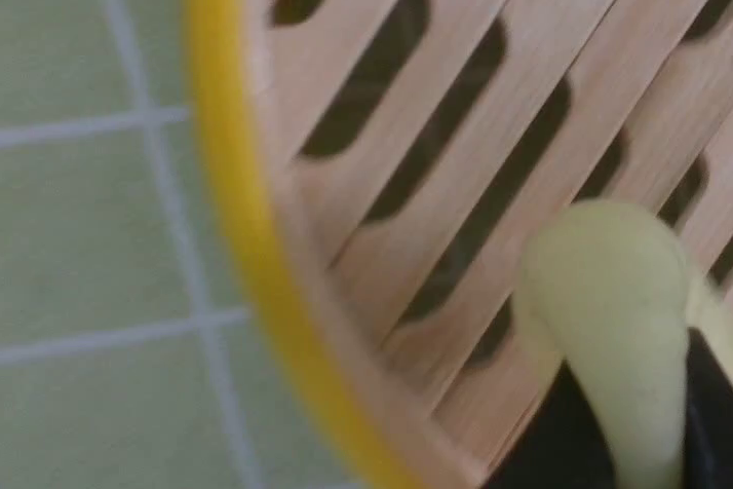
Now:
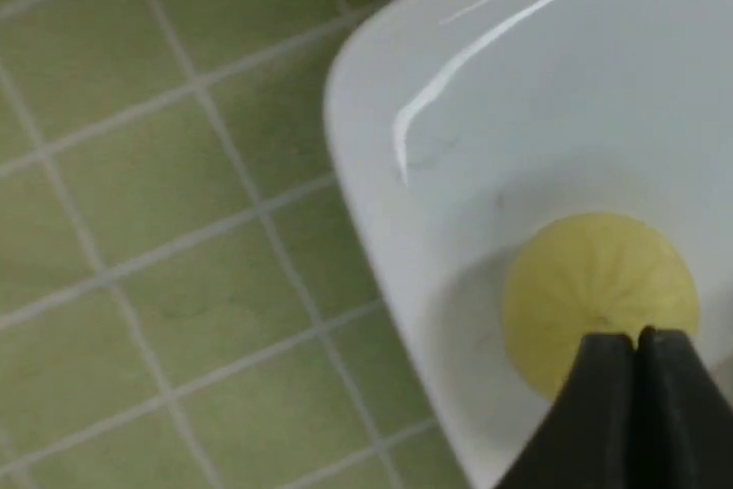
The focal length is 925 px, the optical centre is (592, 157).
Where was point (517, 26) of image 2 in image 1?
out of view
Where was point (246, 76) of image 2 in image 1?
out of view
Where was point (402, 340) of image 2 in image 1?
out of view
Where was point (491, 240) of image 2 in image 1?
out of view
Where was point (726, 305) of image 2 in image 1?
out of view
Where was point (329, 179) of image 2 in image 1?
out of view
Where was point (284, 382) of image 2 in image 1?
out of view
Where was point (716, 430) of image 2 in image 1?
on the gripper
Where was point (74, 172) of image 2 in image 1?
out of view
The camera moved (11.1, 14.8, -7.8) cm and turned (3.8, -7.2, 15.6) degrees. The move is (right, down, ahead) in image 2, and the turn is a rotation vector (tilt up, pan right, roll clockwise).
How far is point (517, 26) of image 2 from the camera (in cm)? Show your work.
In image 1: out of view, so can't triangulate
Depth by eye ≈ 25.8 cm
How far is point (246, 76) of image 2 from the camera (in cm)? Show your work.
In image 1: out of view, so can't triangulate
Depth by eye ≈ 26.0 cm
